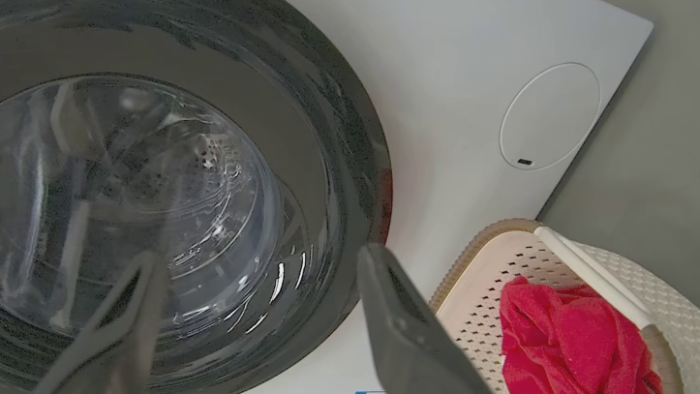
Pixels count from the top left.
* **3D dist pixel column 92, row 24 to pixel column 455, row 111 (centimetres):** 33.9
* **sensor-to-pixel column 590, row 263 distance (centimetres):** 39.3
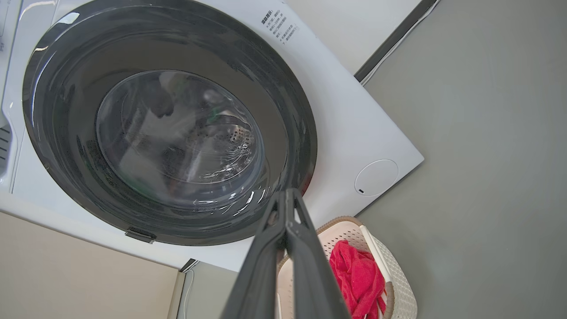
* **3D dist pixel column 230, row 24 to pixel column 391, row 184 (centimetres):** 49.7
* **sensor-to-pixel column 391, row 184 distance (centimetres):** 55.7
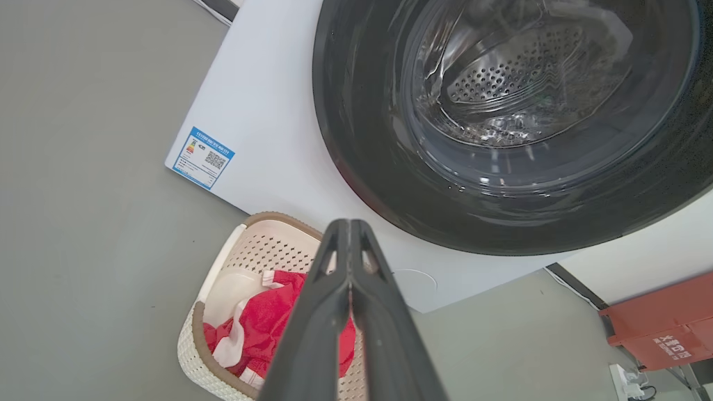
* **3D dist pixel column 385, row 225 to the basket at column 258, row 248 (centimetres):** 20.1
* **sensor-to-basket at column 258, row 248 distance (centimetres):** 51.6
